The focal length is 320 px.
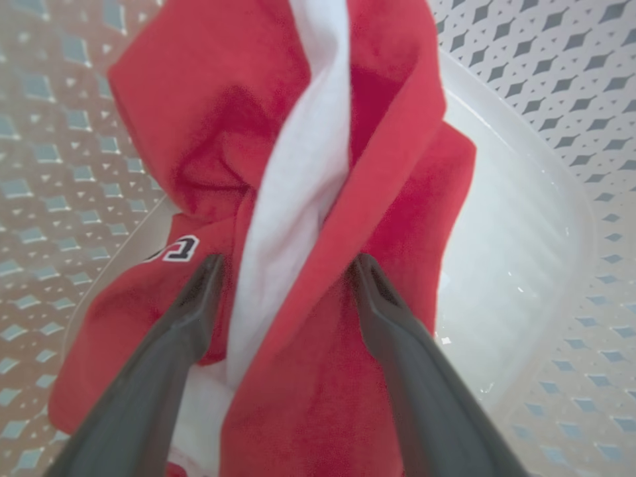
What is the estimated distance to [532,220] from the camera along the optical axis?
191 millimetres

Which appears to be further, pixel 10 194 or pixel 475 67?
pixel 475 67

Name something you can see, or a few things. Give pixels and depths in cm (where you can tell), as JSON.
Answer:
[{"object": "basket", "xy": [624, 100], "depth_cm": 14.6}, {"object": "clothing", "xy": [392, 198]}]

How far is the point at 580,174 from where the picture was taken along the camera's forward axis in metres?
0.18

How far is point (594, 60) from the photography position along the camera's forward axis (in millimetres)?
143

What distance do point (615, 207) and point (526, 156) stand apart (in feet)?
0.16

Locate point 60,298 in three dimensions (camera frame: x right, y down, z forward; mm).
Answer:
(-98, 23, 110)

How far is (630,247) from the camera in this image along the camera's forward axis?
16.1cm

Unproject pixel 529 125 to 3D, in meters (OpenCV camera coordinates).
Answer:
(0.112, -0.060, 0.179)

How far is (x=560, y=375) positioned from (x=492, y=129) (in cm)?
12.9

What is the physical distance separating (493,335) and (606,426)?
0.205 ft

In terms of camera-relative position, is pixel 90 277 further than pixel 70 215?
Yes

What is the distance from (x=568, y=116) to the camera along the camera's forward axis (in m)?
0.17

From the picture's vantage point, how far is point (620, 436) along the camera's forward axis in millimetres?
120

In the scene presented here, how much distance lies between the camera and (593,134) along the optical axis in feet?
0.54

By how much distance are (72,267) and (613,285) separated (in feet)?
0.78

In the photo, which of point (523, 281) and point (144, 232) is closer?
point (144, 232)

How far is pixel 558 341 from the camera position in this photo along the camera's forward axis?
163 millimetres
